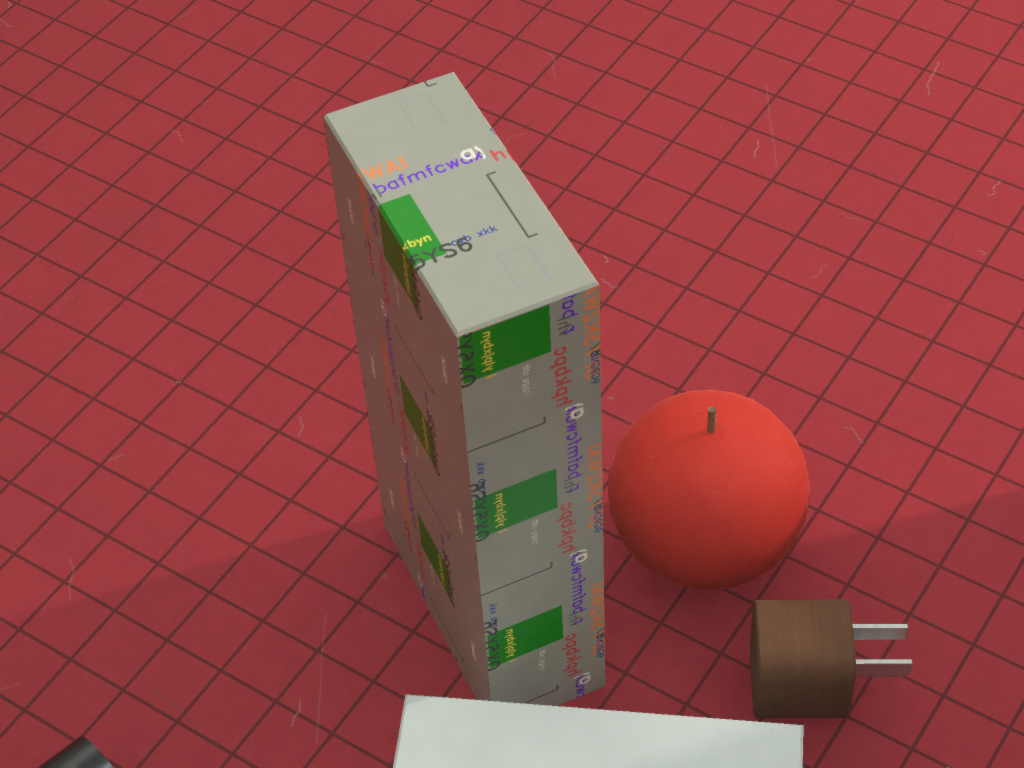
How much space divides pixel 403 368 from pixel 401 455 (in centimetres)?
5.4

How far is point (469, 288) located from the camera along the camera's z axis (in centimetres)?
49.5

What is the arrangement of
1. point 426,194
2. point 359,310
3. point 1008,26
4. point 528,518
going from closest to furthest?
point 426,194 → point 528,518 → point 359,310 → point 1008,26

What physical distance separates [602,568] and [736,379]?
14.9 centimetres

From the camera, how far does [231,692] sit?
63.7 centimetres

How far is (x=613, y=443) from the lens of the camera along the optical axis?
69.6 centimetres

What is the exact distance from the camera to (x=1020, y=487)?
67.7 centimetres

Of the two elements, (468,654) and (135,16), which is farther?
(135,16)

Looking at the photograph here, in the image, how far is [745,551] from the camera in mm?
620

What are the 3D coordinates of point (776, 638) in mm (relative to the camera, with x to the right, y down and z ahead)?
(79, 76, 603)

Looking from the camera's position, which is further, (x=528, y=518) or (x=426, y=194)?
(x=528, y=518)

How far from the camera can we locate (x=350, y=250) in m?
0.568

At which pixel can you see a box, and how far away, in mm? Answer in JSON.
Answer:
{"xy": [477, 388], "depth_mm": 502}

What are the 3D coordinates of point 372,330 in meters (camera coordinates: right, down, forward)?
(-0.040, -0.015, 0.579)

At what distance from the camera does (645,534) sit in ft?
2.050

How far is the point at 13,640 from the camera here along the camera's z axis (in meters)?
0.654

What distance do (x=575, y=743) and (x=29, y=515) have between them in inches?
8.56

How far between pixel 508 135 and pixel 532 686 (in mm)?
267
